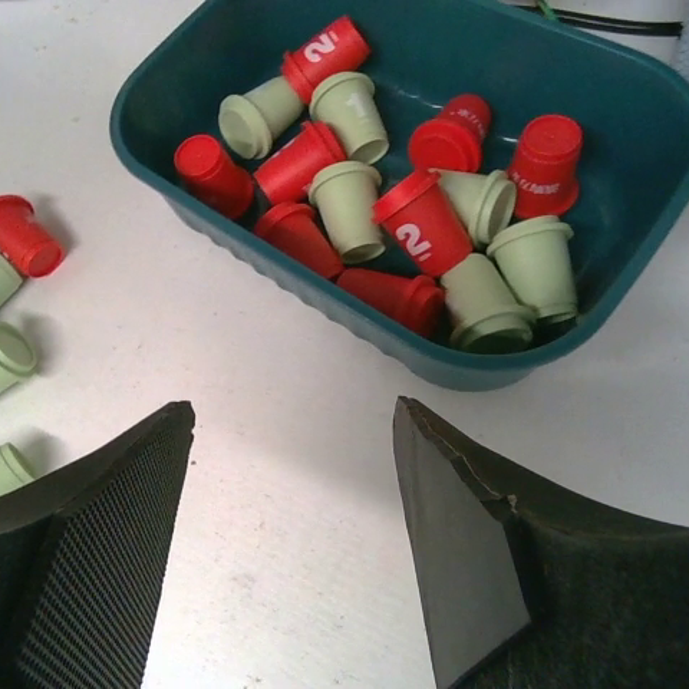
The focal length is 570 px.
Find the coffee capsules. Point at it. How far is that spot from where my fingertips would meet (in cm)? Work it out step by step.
Where the fingertips would meet: pixel (271, 416), depth: about 14.9 cm
Coffee capsules: pixel (411, 216), depth: about 24.3 cm
Ahead = object depth - fingertip depth = 24.3 - 14.9 = 9.4 cm
Right of the fingertips: about 5.7 cm
Down from the fingertips: about -7.5 cm
Total distance = sqrt(ahead^2 + right^2 + down^2) = sqrt(9.4^2 + 5.7^2 + (-7.5)^2) = 13.3 cm
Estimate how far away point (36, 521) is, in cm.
7.2
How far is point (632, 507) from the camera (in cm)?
22.8
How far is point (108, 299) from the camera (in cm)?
31.0
